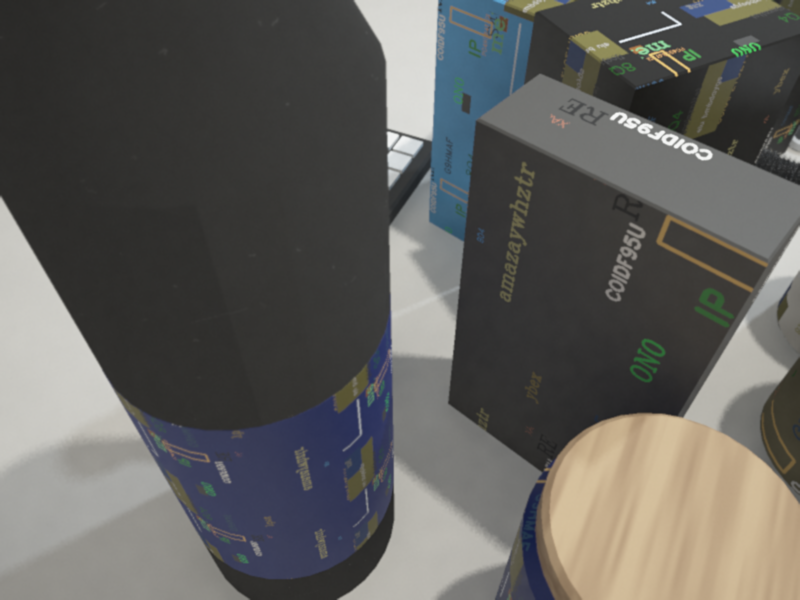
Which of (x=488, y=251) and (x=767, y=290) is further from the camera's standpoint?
(x=767, y=290)

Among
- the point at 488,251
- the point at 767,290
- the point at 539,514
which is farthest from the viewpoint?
the point at 767,290

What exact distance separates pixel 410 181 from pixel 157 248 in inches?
13.62

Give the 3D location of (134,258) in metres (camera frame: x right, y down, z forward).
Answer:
(-0.050, -0.008, 0.129)

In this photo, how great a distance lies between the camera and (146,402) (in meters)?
0.175

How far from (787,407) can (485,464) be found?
0.473 feet

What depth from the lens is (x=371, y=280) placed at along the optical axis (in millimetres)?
170

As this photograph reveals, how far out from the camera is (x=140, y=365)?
0.523ft

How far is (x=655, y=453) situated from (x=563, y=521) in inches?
1.47

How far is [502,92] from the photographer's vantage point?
0.347 metres

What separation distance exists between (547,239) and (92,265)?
0.153 metres

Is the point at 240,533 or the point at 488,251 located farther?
the point at 488,251

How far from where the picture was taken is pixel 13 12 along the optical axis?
4.37 inches

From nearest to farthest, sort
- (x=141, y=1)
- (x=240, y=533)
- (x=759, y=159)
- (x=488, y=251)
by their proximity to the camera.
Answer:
1. (x=141, y=1)
2. (x=240, y=533)
3. (x=488, y=251)
4. (x=759, y=159)

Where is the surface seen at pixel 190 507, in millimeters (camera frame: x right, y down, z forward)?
(-71, 71, 233)

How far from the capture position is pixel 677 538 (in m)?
0.188

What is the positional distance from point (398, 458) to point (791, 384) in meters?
0.190

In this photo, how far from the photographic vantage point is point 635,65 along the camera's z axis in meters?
0.268

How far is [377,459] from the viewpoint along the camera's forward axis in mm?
239

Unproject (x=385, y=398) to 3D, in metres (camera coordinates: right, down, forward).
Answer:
(-0.005, 0.032, 0.223)

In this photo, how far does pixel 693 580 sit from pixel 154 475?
0.253 m

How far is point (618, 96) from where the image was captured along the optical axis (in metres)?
0.268

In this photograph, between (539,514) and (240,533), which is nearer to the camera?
(539,514)
